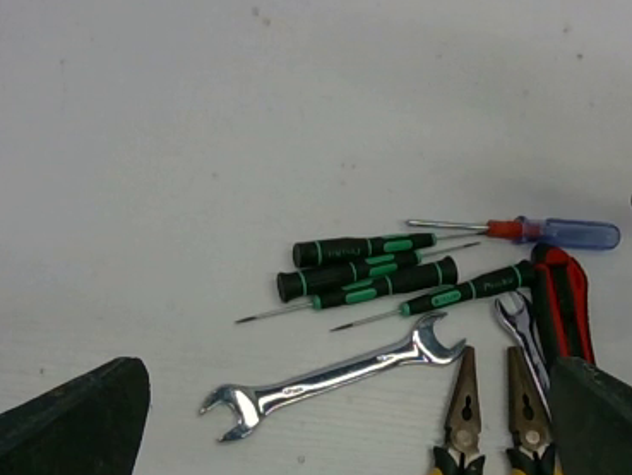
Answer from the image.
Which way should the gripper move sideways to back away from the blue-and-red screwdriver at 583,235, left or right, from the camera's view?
left
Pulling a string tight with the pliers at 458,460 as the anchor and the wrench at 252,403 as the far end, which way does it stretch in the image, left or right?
left
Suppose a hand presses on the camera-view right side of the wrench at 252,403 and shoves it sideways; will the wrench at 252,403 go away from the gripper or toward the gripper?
away from the gripper
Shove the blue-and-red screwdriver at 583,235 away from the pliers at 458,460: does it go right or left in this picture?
right
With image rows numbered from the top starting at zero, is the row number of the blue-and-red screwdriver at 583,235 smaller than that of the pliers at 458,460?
yes
